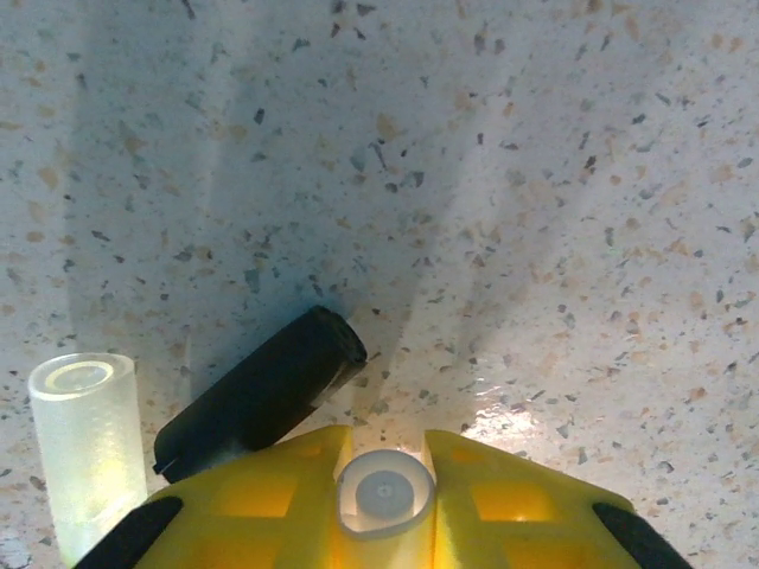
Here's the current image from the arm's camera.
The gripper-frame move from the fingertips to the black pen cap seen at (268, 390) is 0.019 metres left, 0.024 metres up and 0.009 metres back.
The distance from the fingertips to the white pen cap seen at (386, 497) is 0.016 metres.
